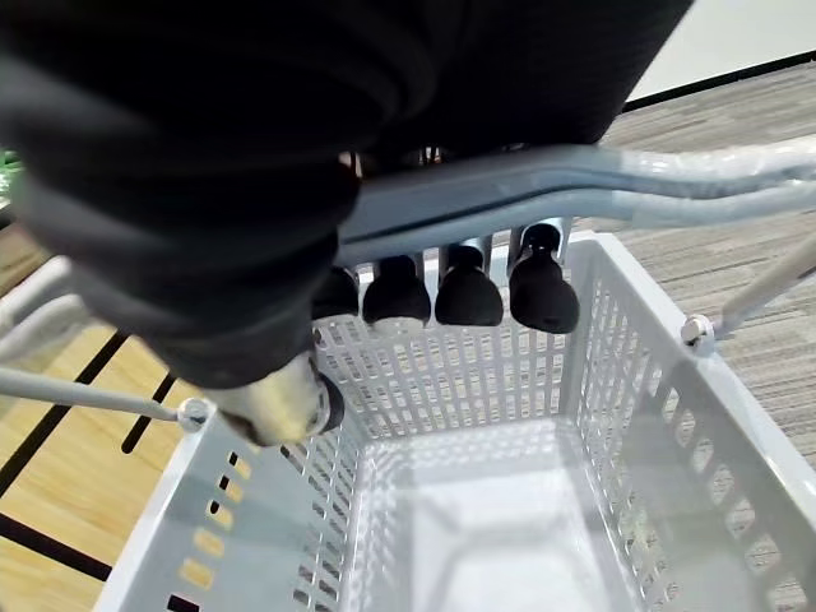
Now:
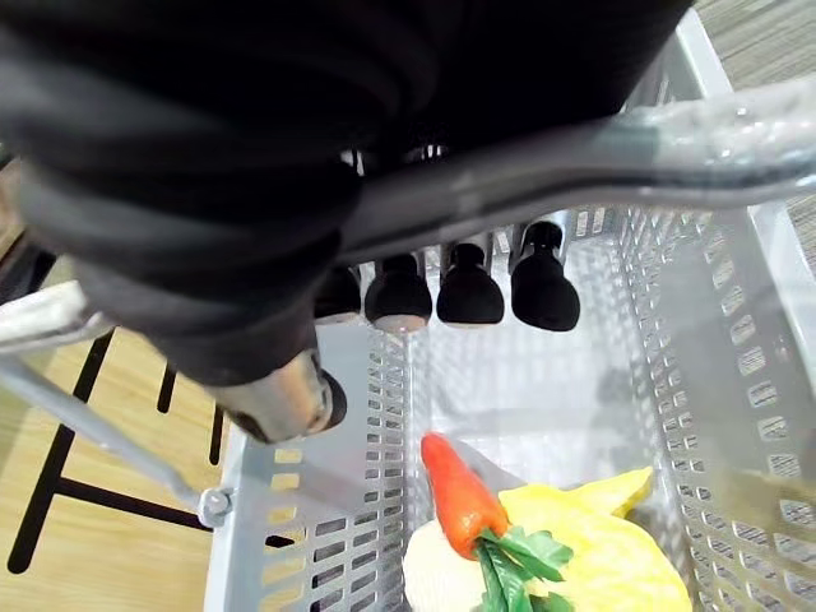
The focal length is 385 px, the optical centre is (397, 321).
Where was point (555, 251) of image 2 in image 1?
on the gripper
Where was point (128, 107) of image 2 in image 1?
on the gripper
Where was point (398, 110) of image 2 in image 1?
on the gripper
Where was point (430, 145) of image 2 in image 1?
on the gripper
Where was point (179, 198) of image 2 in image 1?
on the gripper
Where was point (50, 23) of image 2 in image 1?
on the gripper
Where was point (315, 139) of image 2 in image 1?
on the gripper
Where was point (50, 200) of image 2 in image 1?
on the gripper
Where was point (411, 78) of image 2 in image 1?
on the gripper
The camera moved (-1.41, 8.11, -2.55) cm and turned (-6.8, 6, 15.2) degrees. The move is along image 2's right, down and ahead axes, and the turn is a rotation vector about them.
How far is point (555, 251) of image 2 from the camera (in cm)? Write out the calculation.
In image 1: it moves with the camera, so can't triangulate
Depth ≈ 12.5 cm
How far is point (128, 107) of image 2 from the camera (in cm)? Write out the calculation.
In image 1: it moves with the camera, so can't triangulate
Depth ≈ 3.8 cm
